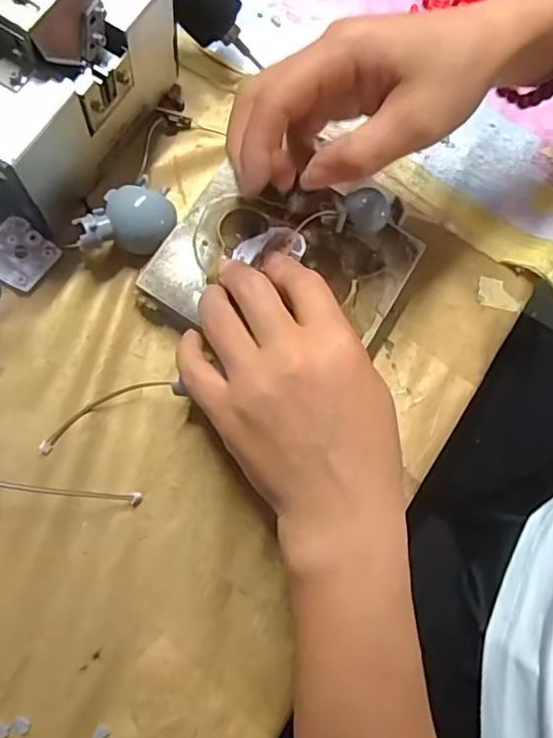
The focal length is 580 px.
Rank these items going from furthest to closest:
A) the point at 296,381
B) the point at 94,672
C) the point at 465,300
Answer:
1. the point at 465,300
2. the point at 94,672
3. the point at 296,381

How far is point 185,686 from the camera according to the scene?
276 mm

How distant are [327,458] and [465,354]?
137 millimetres

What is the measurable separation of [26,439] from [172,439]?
2.87 inches

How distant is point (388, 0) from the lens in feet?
1.193

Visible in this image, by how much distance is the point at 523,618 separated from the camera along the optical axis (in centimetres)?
32.8

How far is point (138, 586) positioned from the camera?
11.10 inches

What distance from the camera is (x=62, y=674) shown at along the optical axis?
272 millimetres

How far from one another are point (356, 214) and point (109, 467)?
0.577 ft

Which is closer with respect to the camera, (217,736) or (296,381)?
(296,381)

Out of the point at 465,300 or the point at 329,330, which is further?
the point at 465,300

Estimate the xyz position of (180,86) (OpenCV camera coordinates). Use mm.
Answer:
(-59, -172, 338)

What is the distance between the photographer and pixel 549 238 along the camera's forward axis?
0.337m

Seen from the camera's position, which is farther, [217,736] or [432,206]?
[432,206]

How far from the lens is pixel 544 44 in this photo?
0.791 ft

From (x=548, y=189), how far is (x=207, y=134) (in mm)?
206

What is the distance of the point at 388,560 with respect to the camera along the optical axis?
0.227 m

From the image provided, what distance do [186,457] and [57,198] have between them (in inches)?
6.09

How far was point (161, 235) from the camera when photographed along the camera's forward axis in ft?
0.975

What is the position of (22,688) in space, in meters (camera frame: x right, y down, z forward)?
(-0.117, 0.146, 0.271)

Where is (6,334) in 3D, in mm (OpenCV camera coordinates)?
(-143, -19, 298)

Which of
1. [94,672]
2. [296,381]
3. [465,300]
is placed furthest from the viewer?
[465,300]

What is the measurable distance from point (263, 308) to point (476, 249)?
0.161 metres
